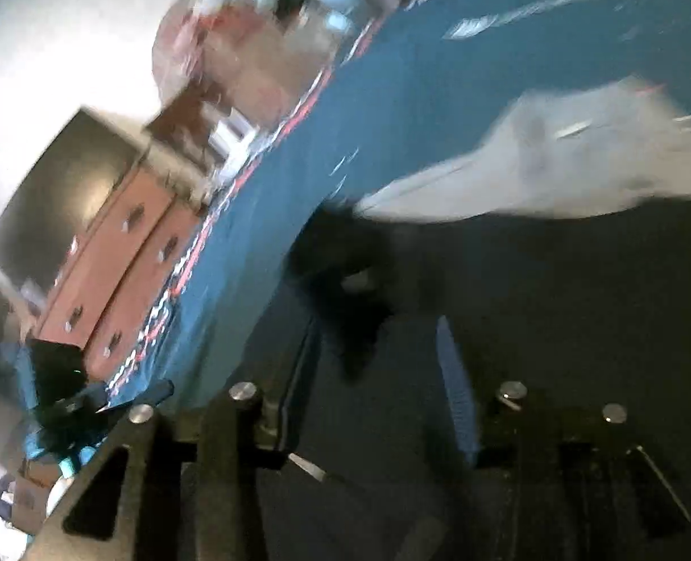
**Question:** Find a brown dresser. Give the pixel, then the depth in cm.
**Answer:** [120, 266], 110 cm

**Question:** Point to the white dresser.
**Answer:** I can't tell, because I don't see any white dresser.

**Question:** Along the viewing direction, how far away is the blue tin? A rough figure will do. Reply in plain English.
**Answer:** I'd need a view that shows the blue tin, and this one doesn't.

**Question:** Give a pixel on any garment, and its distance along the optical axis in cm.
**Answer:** [637, 306], 12 cm

